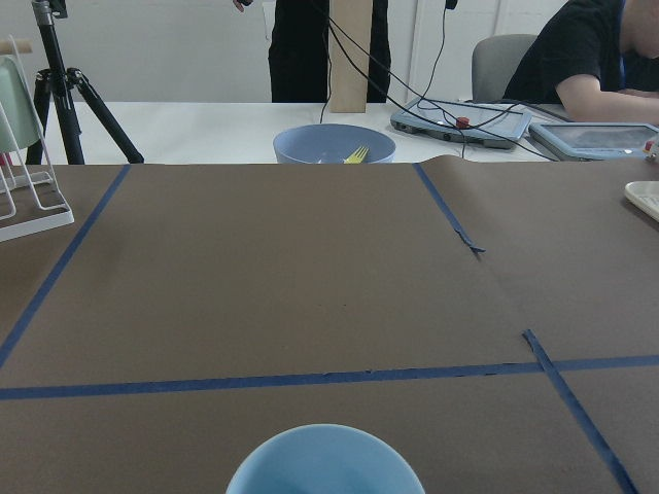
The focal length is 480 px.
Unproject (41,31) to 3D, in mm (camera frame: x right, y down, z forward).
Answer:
(-422, -320, 697)

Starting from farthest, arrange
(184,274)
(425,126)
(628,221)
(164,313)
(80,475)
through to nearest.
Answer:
(425,126), (628,221), (184,274), (164,313), (80,475)

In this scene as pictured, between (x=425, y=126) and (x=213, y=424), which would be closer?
(x=213, y=424)

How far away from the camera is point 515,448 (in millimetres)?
297

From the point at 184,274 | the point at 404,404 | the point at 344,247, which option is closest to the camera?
the point at 404,404

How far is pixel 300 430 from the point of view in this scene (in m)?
0.20

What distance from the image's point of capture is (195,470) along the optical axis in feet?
0.91

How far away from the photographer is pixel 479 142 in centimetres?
105.6

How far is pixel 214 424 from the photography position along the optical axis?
0.998ft

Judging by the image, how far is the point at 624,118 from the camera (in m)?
1.15

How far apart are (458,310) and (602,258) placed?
0.19 meters

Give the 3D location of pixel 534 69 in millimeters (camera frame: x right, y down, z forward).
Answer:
(590, -521, 1379)

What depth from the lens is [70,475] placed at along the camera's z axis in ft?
0.89

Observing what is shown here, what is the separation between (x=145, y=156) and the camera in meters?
0.94

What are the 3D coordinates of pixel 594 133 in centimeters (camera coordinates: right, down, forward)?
(58.7, -25.9, 106.1)

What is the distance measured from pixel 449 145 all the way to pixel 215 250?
712 millimetres

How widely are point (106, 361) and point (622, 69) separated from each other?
1.45 m

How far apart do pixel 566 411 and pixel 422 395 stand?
0.10 metres

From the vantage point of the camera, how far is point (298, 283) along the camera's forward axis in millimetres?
434

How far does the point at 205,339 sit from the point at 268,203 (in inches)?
9.20

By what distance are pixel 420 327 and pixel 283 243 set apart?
0.17 meters

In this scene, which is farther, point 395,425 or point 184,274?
point 184,274

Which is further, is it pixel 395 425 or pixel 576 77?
pixel 576 77
